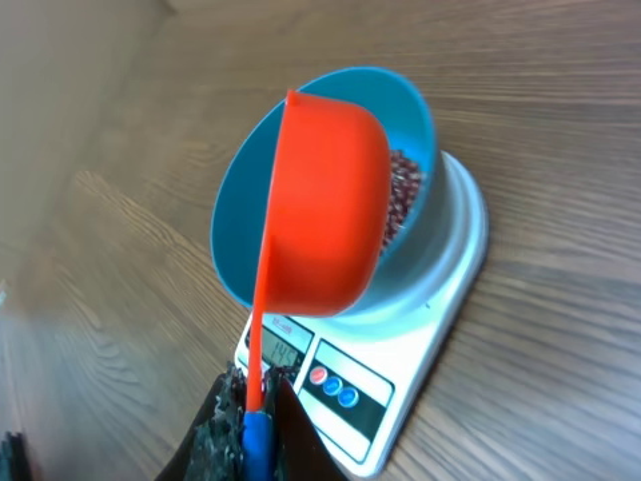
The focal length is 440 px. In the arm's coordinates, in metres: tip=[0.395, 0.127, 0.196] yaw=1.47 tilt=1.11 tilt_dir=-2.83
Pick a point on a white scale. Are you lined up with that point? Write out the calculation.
White scale: at (362, 354)
Where the gripper would land, going straight down: (502, 457)
Offset right in the image ≈ -0.067 m
Offset up in the image ≈ 0.063 m
Image right, in the arm's axes = (cos(yaw), sin(yaw)) = (cos(1.47), sin(1.47)) = (0.101, 0.995)
Image up, in the arm's axes = (-sin(yaw), cos(yaw)) = (-0.995, 0.101)
Move = offset right * image right + offset up * image up = -0.067 * (0.101, 0.995) + 0.063 * (-0.995, 0.101) = (-0.069, -0.060) m
New position = tip + move = (0.395, 0.127) + (-0.069, -0.060) = (0.326, 0.067) m
Length of the move = sqrt((-0.069)^2 + (-0.060)^2) = 0.091 m
Lined up (within 0.02 m)? 0.091 >= 0.02, so no
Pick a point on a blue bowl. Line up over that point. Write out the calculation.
Blue bowl: at (373, 87)
Where the gripper would land, going straight down: (502, 457)
Offset right in the image ≈ -0.004 m
Offset up in the image ≈ 0.211 m
Image right, in the arm's axes = (cos(yaw), sin(yaw)) = (cos(1.47), sin(1.47)) = (0.101, 0.995)
Image up, in the arm's axes = (-sin(yaw), cos(yaw)) = (-0.995, 0.101)
Move = offset right * image right + offset up * image up = -0.004 * (0.101, 0.995) + 0.211 * (-0.995, 0.101) = (-0.210, 0.017) m
New position = tip + move = (0.395, 0.127) + (-0.210, 0.017) = (0.185, 0.144) m
Length of the move = sqrt((-0.210)^2 + 0.017^2) = 0.211 m
Lined up before the move (within 0.02 m)? 0.211 >= 0.02, so no
